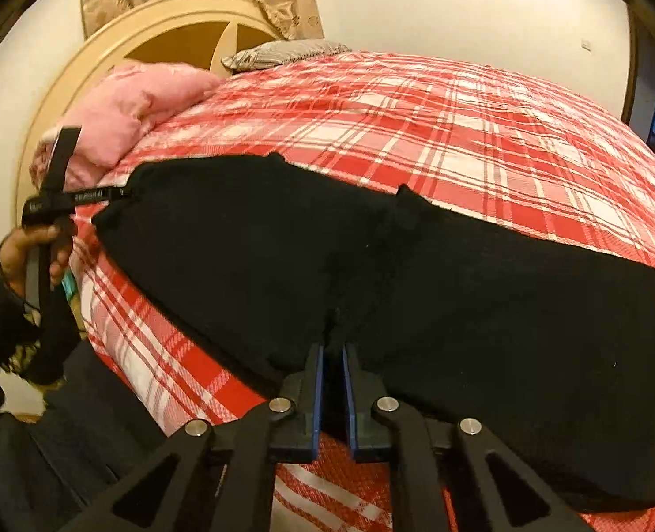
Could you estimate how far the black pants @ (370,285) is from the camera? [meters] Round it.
It's roughly 0.15 meters from the lens.
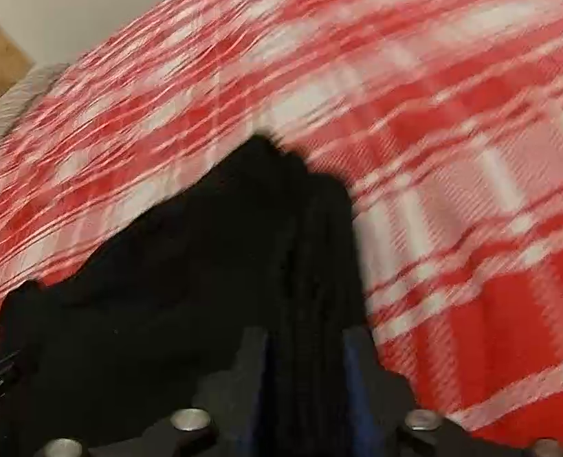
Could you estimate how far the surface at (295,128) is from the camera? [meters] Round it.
It's roughly 0.28 meters from the lens.
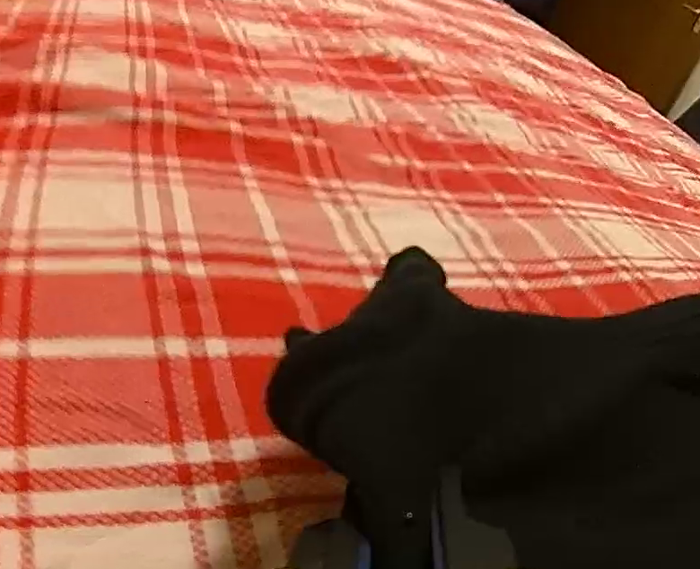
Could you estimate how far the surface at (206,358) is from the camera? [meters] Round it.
It's roughly 0.18 meters from the lens.
